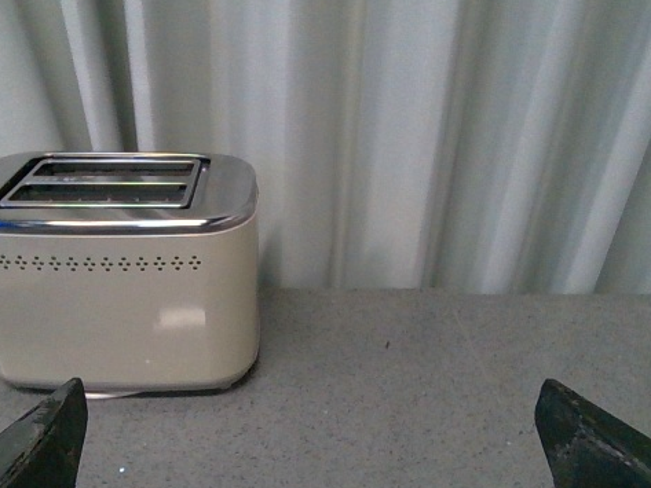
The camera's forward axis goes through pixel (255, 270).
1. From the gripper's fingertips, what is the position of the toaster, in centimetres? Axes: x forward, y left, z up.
(31.9, 11.9, 2.7)
